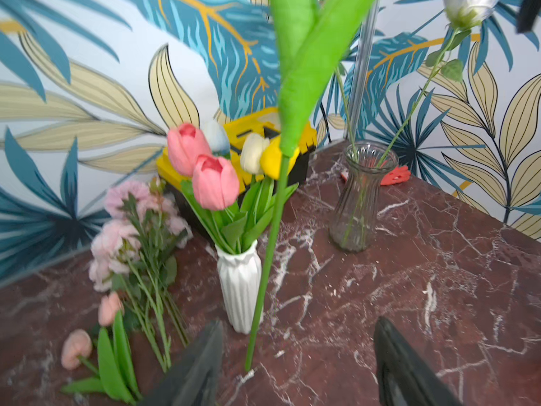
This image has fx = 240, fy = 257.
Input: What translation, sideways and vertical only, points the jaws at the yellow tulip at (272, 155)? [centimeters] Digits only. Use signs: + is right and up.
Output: (-2.5, 0.5)
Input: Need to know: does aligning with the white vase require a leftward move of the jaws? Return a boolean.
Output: true
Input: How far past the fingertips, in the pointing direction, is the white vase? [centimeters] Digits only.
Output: 17.7
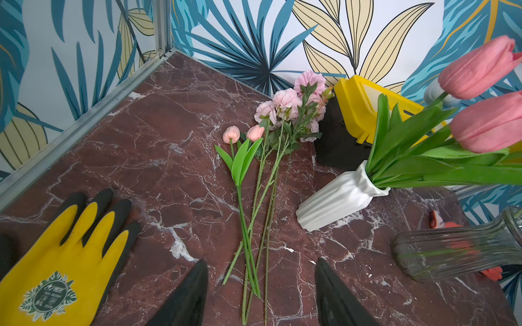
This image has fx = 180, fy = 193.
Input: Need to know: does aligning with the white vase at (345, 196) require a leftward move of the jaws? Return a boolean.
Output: false
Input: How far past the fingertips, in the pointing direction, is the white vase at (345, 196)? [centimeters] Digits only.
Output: 17.2
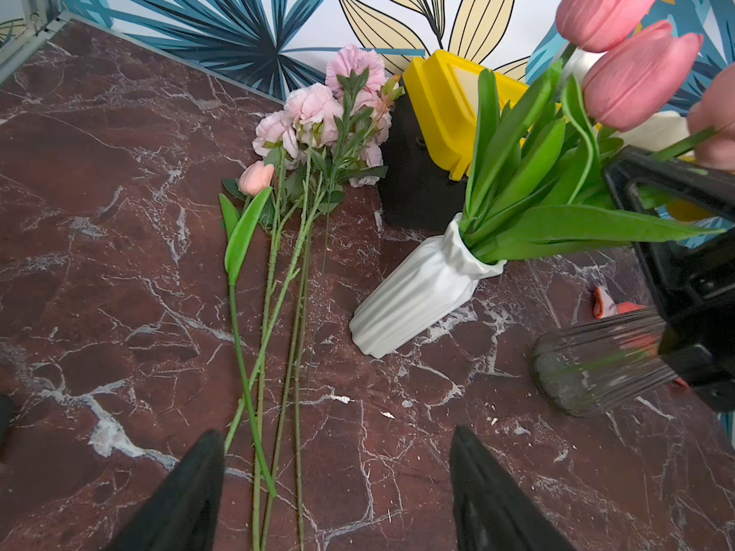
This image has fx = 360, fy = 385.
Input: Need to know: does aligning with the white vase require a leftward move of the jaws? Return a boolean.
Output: false
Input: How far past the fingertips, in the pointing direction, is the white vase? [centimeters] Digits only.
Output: 18.6
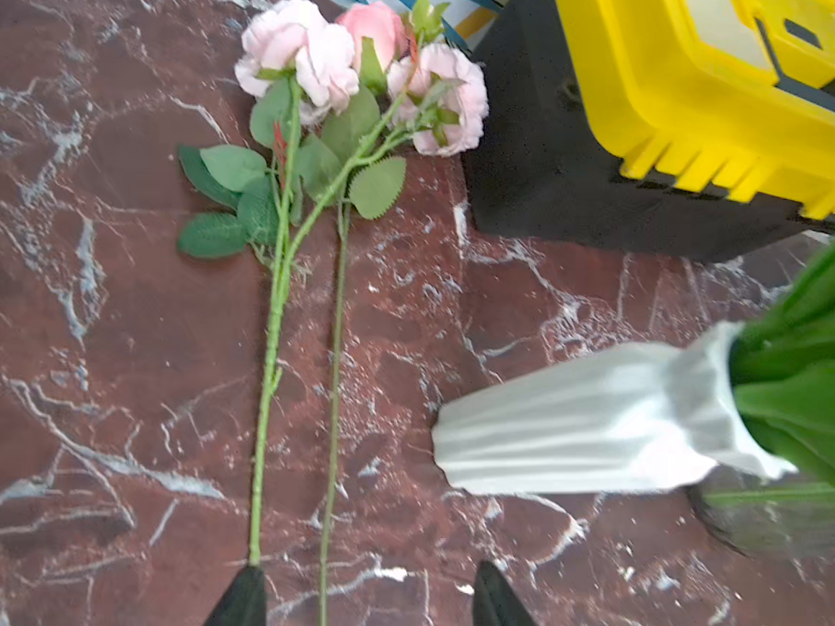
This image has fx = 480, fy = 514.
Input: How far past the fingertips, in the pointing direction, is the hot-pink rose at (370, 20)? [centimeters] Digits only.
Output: 33.9
